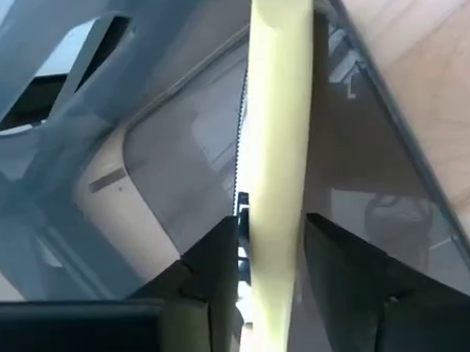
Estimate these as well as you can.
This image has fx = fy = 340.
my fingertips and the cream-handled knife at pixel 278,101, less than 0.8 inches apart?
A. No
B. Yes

A. No

